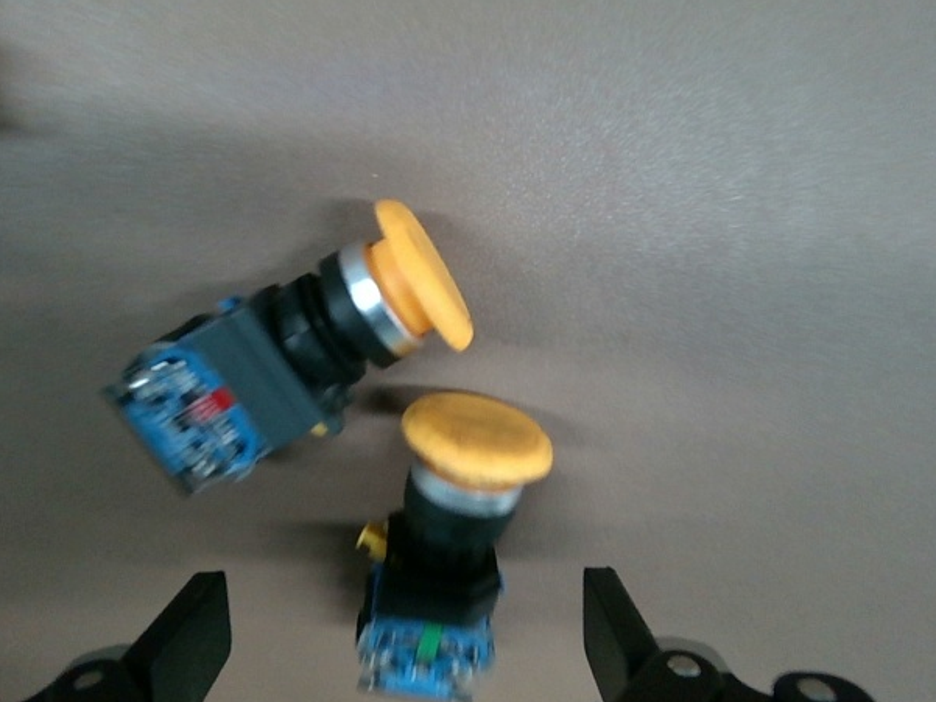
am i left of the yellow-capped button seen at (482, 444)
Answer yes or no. yes
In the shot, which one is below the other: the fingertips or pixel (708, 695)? pixel (708, 695)
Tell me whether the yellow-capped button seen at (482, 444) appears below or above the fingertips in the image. above
